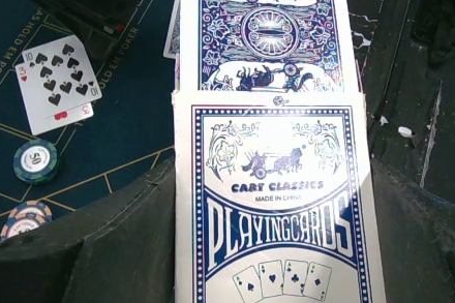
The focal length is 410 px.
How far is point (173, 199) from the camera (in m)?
0.12
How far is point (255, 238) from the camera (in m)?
0.12
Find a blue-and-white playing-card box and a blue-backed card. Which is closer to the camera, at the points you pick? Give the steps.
Blue-and-white playing-card box: pixel (281, 277), depth ~ 12.0 cm
Blue-backed card: pixel (265, 16), depth ~ 15.1 cm
Depths: 12.0 < 15.1
Answer: blue-and-white playing-card box
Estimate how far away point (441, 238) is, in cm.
7.9
